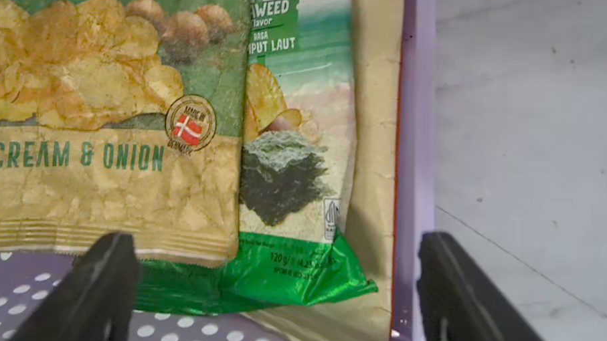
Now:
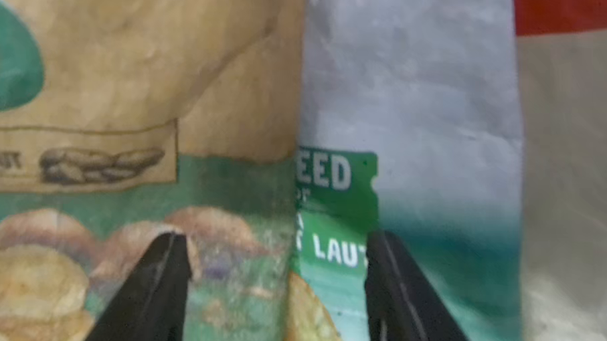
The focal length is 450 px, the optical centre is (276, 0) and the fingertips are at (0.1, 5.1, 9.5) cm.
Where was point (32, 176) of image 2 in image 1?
out of view
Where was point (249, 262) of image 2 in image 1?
[230, 36]
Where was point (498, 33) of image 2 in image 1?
out of view
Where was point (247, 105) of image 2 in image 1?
out of view
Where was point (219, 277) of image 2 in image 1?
[216, 43]
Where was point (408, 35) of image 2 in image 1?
out of view
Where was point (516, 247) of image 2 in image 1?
[351, 18]
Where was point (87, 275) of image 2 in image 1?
[159, 36]
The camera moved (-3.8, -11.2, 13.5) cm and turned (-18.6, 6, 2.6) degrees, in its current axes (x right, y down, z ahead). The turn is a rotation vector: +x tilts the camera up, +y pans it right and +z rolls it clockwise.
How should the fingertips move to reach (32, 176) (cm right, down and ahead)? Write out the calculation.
Same point in image 1: out of view, so can't triangulate
Depth ≈ 8.5 cm
Right of the camera ≈ -4.6 cm
Down from the camera ≈ 3.1 cm
From the fingertips = (right, down, depth) - fingertips = (-4.6, 3.1, 8.5) - (0.1, 5.1, 9.5) = (-4.7, -2.0, -1.0) cm
Would the fingertips close on that exact spot? no
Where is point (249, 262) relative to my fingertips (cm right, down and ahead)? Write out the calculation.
Same point in image 1: (230, 36)
Lens distortion: small
Corrected for the turn = (230, 36) rotated by (18.6, -6, -2.6) degrees = (178, -110)
Disparity in y = -110 - 262 = -372 px
Pixels from centre = -110 - 0 = -110 px
Depth = (focal length · move down - pixels from centre · move ahead) / disparity = (450 · (-11.2) - (-110) · 13.5) / (-372) = (-5040 - (-1485)) / (-372) = -3555 / (-372) = 9.6 cm
Right of the camera ≈ -0.6 cm
Down from the camera ≈ 5.2 cm
From the fingertips = (right, down, depth) - fingertips = (-0.6, 5.2, 9.6) - (0.1, 5.1, 9.5) = (-0.7, 0.1, 0.1) cm
Would the fingertips close on that exact spot? yes
